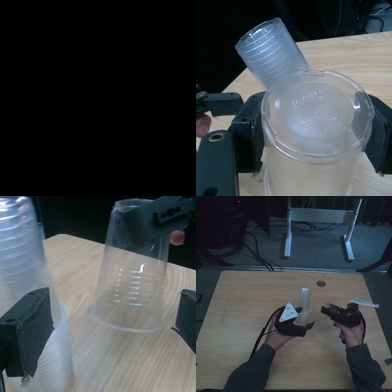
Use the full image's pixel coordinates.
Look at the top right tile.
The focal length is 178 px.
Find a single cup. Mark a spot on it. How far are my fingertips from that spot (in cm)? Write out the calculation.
Where the fingertips would meet: pixel (307, 108), depth ~ 11.2 cm
Single cup: pixel (317, 122), depth ~ 8.1 cm
Forward = object depth - fingertip depth = 8.1 - 11.2 = -3.1 cm
Right of the fingertips ~ 0.2 cm
Down from the fingertips ~ 0.5 cm
Distance = sqrt(forward**2 + right**2 + down**2) = sqrt((-3.1)**2 + 0.2**2 + 0.5**2) = 3.1 cm
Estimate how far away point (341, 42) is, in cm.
45.9
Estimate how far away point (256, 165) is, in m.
0.078
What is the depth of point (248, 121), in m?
0.071
